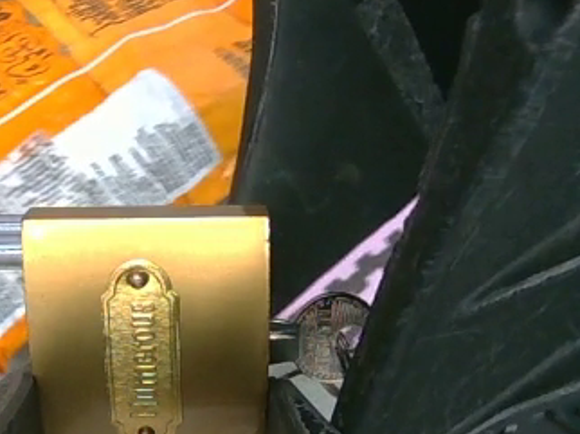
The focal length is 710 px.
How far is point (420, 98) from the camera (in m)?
0.17
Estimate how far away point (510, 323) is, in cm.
11.0
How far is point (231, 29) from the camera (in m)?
0.38
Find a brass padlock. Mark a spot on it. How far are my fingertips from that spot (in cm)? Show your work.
Where the fingertips would meet: pixel (164, 389), depth ~ 14.9 cm
Brass padlock: pixel (148, 299), depth ~ 12.8 cm
Ahead = object depth - fingertip depth = 12.8 - 14.9 = -2.1 cm
Right of the fingertips ~ -0.2 cm
Down from the fingertips ~ -1.9 cm
Straight-line distance = sqrt(ahead**2 + right**2 + down**2) = sqrt((-2.1)**2 + (-0.2)**2 + (-1.9)**2) = 2.8 cm
